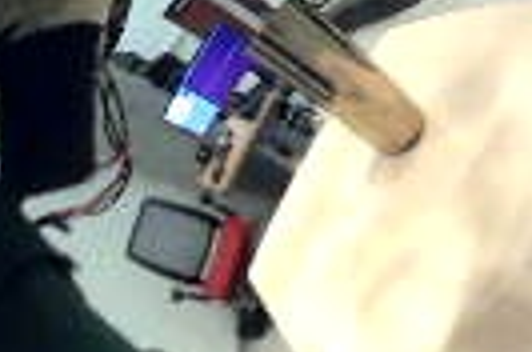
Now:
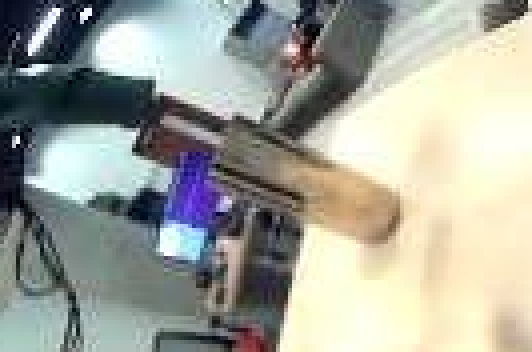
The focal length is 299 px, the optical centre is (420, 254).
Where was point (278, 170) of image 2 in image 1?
[317, 52]
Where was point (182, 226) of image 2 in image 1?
[196, 97]
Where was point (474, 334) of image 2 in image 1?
[458, 264]
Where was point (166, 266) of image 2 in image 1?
[170, 133]
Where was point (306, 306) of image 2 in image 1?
[304, 194]
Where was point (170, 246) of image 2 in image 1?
[179, 115]
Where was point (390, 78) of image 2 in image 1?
[449, 4]
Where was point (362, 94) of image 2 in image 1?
[416, 11]
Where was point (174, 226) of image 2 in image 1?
[188, 96]
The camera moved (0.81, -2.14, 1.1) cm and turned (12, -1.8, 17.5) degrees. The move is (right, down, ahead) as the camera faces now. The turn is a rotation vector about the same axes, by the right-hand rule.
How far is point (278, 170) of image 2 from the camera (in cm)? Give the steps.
Match in image 1: (317, 52)
Lens distortion: too large to triangulate
Depth by eye ≈ 34.8 cm
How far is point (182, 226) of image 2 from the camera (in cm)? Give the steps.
Match in image 1: (196, 97)
Lens distortion: too large to triangulate
Depth by eye ≈ 152.9 cm
